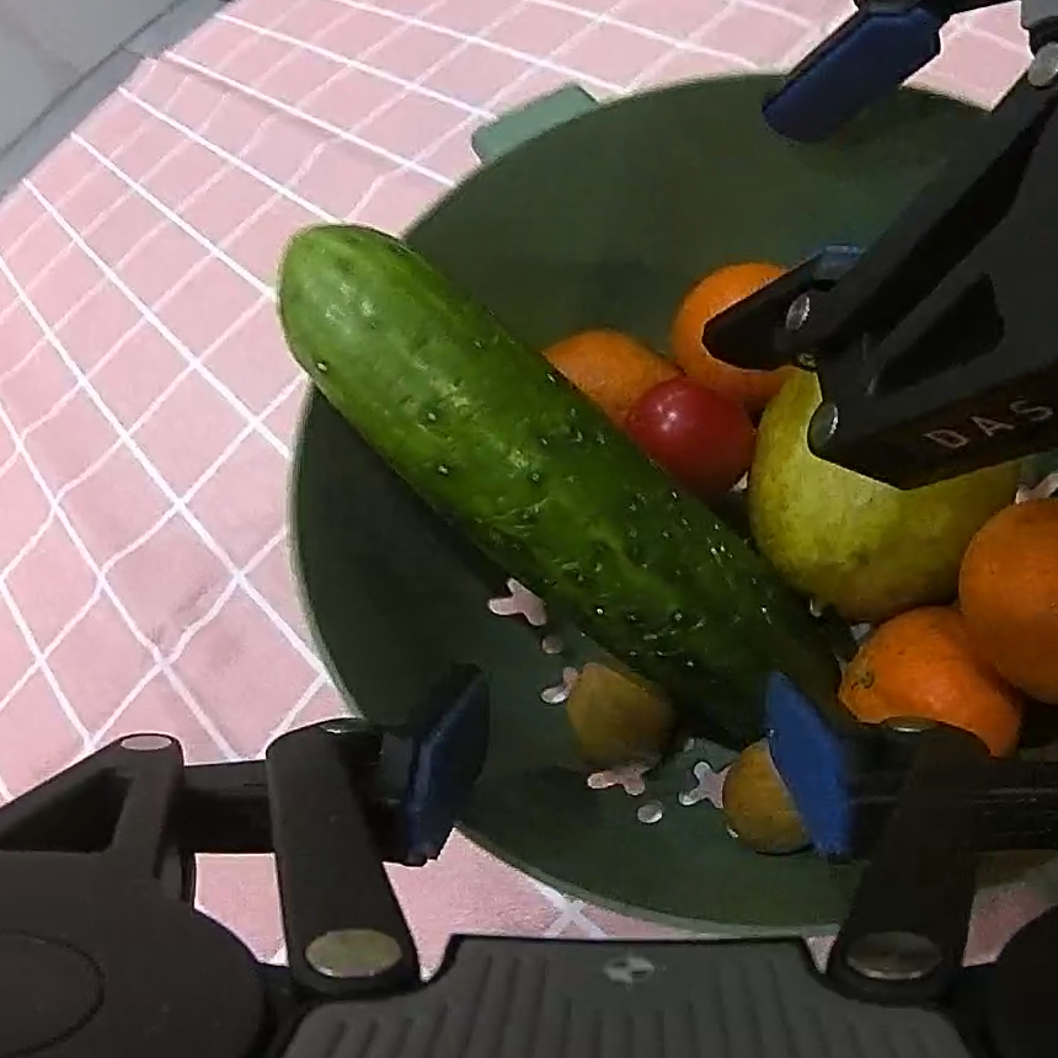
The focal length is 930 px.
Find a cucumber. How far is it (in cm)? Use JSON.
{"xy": [427, 377], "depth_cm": 16.2}
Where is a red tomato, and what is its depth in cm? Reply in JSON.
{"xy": [694, 432], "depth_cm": 19.6}
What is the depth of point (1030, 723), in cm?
17.2
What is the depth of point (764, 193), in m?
0.232
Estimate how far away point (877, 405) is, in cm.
12.3
